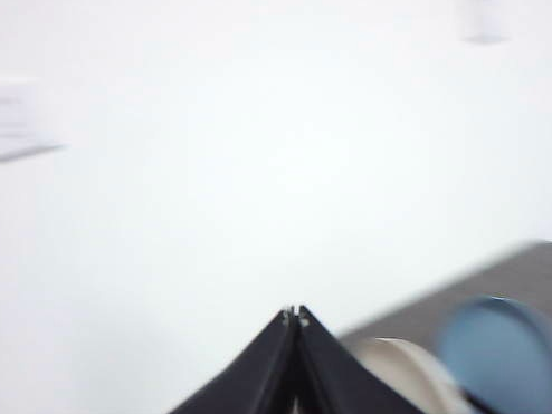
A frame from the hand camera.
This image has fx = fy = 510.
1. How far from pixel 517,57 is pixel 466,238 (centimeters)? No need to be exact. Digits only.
38
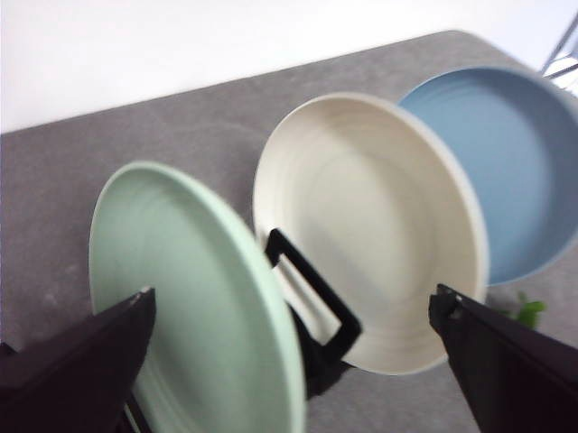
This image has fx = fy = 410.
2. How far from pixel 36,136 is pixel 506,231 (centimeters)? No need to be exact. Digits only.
52
